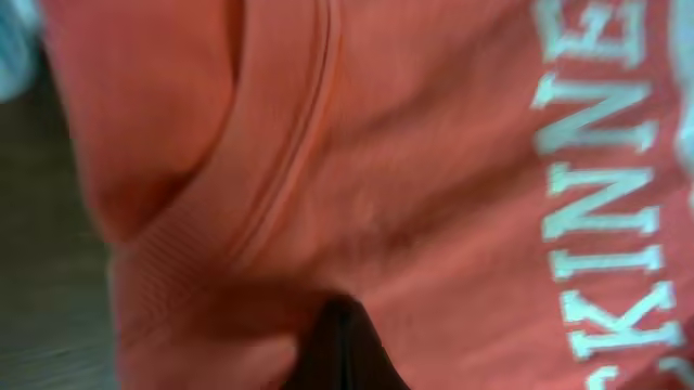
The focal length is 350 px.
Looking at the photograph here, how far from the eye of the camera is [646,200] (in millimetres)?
117

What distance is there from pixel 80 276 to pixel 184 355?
0.112 feet

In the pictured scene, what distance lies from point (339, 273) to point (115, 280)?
0.193 feet

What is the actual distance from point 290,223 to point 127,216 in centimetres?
4.2

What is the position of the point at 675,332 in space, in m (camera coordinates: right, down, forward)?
(0.111, 0.046, 0.119)

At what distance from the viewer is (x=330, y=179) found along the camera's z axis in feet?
0.324

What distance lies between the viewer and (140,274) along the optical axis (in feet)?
0.299

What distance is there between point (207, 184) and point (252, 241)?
19 millimetres

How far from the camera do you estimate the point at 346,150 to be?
99 millimetres

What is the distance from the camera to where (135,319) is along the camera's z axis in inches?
3.60

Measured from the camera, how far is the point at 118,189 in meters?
0.090

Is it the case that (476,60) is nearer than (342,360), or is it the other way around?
(342,360)

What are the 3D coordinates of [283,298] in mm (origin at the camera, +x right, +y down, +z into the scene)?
(-18, 28, 97)

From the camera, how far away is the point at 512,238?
4.26 inches

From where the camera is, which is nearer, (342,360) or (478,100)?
(342,360)

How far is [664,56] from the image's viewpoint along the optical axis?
0.385 ft

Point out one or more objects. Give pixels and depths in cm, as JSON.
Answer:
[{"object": "ribbed collar", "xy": [275, 195], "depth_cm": 9.6}, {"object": "shirt", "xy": [435, 163], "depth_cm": 10.4}]
